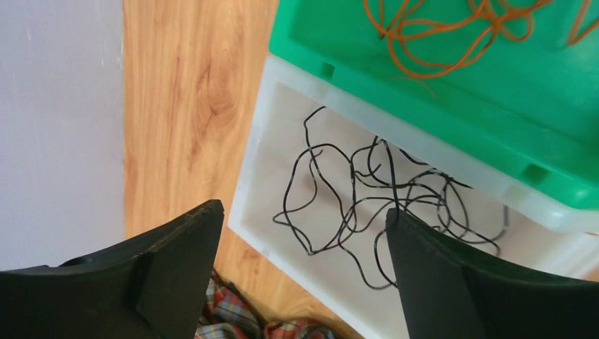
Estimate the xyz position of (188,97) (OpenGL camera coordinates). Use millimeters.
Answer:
(-119, 77, -311)

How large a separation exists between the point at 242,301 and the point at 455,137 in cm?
33.8

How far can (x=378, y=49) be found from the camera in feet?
0.557

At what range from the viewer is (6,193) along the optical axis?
1.079 ft

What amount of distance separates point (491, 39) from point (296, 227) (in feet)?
0.520

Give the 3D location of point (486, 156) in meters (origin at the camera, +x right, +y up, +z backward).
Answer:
(0.067, 0.006, -0.111)

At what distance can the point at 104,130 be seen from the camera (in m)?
0.379

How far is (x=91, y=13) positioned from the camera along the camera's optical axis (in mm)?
304

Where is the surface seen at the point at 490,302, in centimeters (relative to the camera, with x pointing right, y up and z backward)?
(4.1, -2.8, -6.6)

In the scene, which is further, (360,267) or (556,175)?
(360,267)

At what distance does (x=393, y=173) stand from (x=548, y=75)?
9.8cm

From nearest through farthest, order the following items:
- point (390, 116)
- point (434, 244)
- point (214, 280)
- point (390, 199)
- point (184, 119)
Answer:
point (434, 244), point (390, 116), point (390, 199), point (184, 119), point (214, 280)

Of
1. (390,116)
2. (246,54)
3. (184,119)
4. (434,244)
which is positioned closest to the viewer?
(434,244)

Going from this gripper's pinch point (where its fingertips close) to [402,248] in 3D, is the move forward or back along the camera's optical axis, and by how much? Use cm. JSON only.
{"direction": "back", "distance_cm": 2.5}

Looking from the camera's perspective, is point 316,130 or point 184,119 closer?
point 316,130

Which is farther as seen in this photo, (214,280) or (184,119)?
(214,280)

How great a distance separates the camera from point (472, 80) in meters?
0.168

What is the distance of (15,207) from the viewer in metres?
0.344

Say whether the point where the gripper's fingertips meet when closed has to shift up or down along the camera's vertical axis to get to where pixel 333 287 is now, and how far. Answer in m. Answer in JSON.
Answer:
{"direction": "down", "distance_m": 0.051}

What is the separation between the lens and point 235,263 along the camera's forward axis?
0.358 m

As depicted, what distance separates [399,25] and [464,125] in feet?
0.313

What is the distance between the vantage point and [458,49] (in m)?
0.168

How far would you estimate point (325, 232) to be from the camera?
0.690 feet

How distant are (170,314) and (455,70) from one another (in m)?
0.181

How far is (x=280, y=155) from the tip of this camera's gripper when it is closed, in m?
0.046

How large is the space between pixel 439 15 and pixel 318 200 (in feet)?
0.473

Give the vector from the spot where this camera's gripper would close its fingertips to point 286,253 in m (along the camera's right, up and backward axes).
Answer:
(-0.011, -0.033, -0.045)
